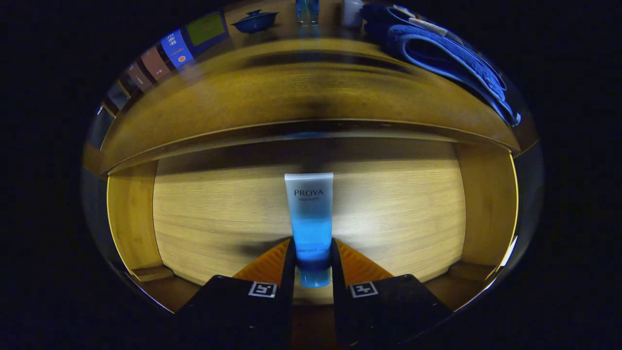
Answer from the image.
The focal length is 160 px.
Report the depth value at pixel column 410, row 259. Answer in inches.
5.3 in
camera to pixel column 394, row 191 distance pls
Answer in inches.
5.5 in
What's the camera depth reading for pixel column 384, row 240 in inches?
5.4 in
how far away is pixel column 410, row 259 from pixel column 394, row 173
Answer in inches.
4.5 in
How far is pixel column 370, row 186 to pixel column 425, row 261 in inches?
5.4 in
